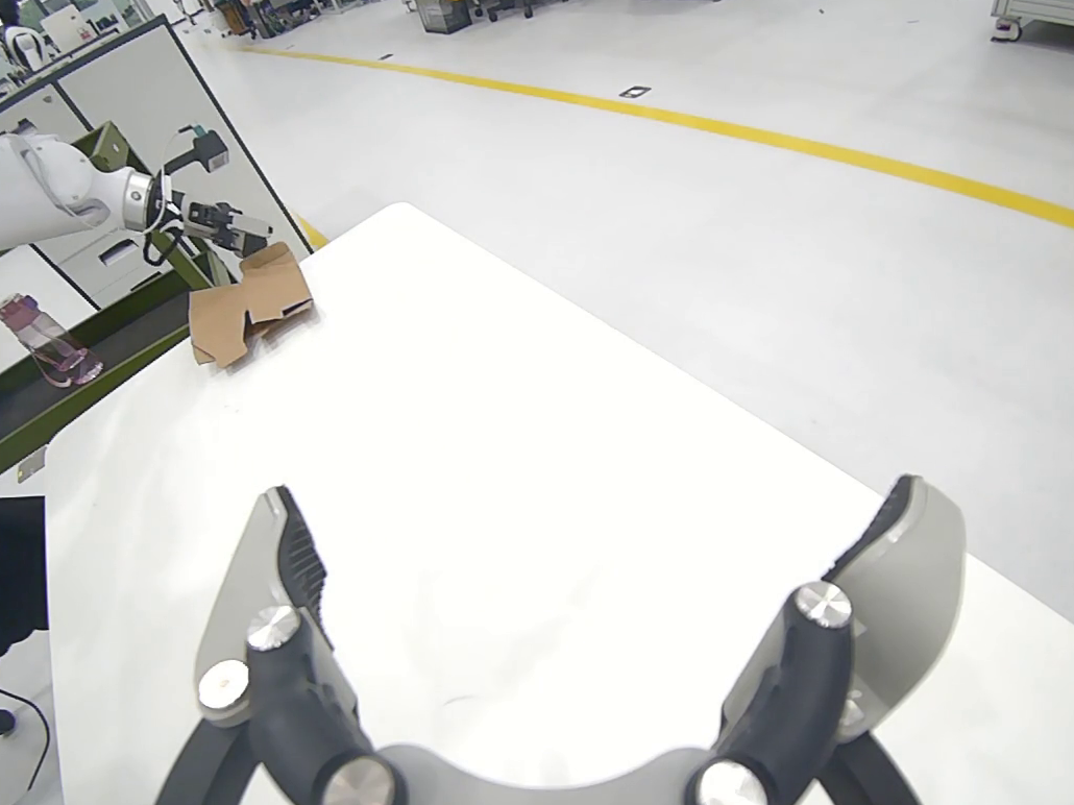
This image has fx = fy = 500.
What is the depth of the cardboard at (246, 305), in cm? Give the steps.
Physical size ≈ 15.3 cm
Edge pixels: (192, 339), (301, 273)
Size in pixels = sqrt((301 - 192)^2 + (339 - 273)^2) = 127 px
Depth = focal length * physical size / size in pixels = 500 * 15.3 / 127 = 60.2 cm
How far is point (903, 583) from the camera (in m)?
0.08
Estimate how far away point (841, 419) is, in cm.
108.0
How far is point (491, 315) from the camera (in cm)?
53.2
